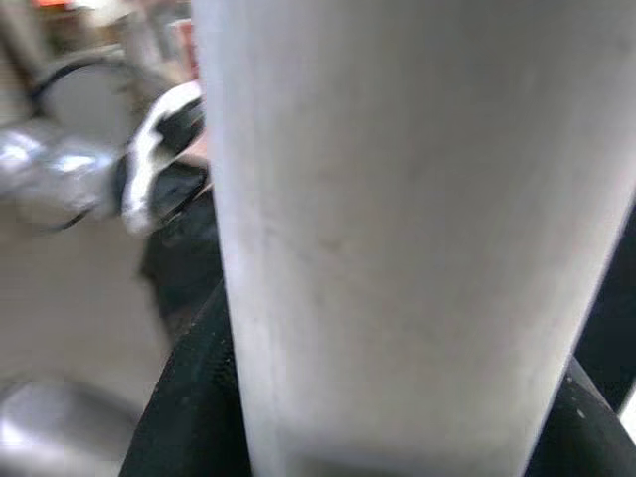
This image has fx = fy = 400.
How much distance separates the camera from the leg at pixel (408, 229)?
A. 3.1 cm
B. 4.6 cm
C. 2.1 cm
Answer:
B
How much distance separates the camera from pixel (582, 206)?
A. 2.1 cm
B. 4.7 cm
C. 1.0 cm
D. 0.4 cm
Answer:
B
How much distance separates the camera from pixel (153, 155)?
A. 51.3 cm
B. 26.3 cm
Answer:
B
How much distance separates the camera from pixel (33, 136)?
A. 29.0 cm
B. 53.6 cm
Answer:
A
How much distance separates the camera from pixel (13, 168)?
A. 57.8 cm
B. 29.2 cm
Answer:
B
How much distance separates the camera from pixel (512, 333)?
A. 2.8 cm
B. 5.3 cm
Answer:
B
